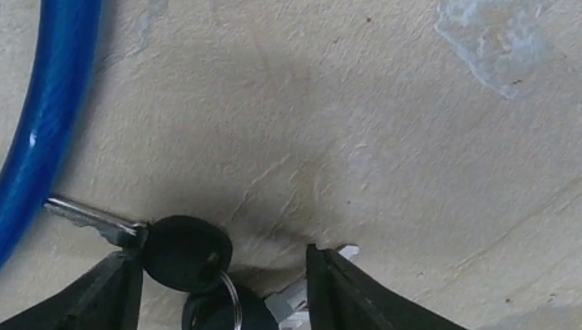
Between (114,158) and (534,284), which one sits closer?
(114,158)

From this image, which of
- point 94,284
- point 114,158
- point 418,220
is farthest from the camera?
point 418,220

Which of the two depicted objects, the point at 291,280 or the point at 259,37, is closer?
the point at 259,37

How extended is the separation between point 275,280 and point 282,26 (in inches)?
2.97

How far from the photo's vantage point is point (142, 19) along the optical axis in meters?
0.120

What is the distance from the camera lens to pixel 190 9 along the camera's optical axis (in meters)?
0.121

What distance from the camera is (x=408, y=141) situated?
14.6 cm

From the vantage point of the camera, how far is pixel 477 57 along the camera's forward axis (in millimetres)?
138

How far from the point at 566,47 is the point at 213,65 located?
0.284 feet

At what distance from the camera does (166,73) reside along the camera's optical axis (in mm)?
127

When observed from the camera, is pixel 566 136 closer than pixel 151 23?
No

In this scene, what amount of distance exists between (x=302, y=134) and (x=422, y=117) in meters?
0.031

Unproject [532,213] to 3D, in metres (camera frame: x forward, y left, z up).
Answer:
(0.164, -0.068, -0.014)

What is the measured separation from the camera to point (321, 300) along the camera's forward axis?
146mm

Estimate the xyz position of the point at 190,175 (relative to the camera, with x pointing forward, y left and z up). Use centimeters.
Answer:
(14.1, 2.7, -0.3)

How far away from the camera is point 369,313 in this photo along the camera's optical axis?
10.2 cm

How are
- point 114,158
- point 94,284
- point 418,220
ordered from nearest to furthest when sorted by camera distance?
point 94,284, point 114,158, point 418,220

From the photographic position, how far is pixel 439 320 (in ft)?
0.324

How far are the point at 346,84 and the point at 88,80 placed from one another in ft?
0.203

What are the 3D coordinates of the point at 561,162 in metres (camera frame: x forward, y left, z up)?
(0.157, -0.073, 0.001)

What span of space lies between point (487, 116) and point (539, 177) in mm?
27

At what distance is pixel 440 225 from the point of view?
161 millimetres
